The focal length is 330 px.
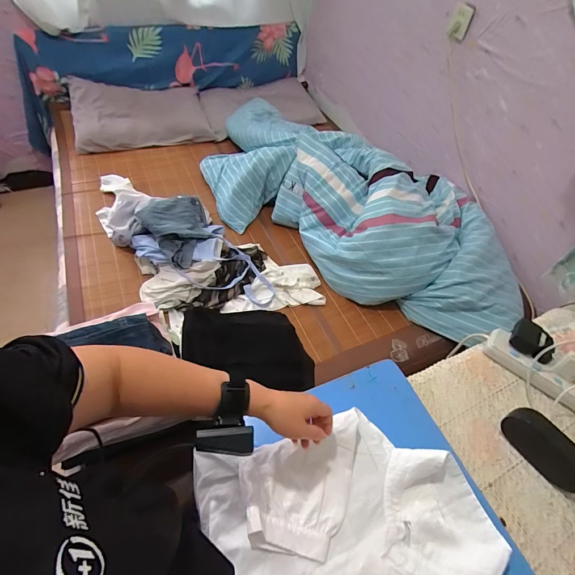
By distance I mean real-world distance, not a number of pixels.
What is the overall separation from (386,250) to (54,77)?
1912 mm

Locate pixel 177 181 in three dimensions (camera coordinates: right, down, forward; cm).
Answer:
(-57.8, -55.4, 170.3)

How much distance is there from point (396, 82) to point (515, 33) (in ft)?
2.134

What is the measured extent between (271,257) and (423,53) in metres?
1.088

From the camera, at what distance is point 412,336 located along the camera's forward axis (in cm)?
110.3

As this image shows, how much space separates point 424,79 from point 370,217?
2.625 feet

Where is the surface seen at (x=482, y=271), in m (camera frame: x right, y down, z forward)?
(0.658, -0.054, 1.094)

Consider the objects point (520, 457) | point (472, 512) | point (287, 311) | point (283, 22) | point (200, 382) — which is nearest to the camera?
point (200, 382)

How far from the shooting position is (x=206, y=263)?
1.165 m

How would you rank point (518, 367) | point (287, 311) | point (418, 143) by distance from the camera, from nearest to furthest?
point (518, 367), point (287, 311), point (418, 143)

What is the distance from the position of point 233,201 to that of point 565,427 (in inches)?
51.82

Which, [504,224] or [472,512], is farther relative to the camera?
[504,224]

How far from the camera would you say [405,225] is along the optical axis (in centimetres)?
106.6

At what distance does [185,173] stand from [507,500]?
176.9 centimetres

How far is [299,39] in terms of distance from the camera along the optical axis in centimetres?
200.6

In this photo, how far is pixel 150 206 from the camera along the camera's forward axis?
1.234 meters

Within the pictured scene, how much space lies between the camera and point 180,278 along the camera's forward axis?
3.735 feet

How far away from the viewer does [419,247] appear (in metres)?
1.062

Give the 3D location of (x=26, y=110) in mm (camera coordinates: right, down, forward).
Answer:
(-1480, -1004, 1843)

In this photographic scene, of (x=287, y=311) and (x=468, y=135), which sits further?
(x=468, y=135)

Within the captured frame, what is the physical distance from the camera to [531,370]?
2.116 ft

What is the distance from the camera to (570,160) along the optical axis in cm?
98.9

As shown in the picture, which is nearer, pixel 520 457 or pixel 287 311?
pixel 520 457
